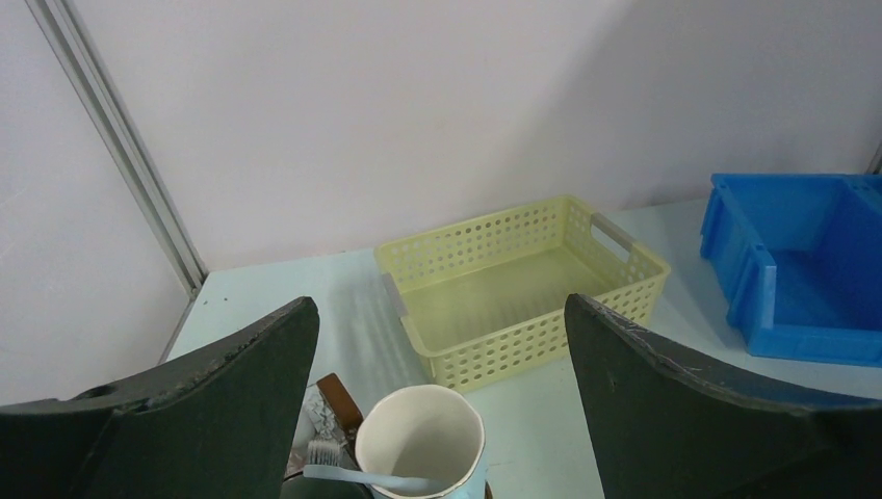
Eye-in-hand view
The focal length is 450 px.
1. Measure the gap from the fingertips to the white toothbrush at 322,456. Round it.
0.13 meters
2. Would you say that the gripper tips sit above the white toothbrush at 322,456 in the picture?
yes
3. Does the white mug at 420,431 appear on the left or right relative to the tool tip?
left
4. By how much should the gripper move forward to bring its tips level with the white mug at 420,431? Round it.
0.03 meters
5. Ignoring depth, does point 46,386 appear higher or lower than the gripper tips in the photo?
lower
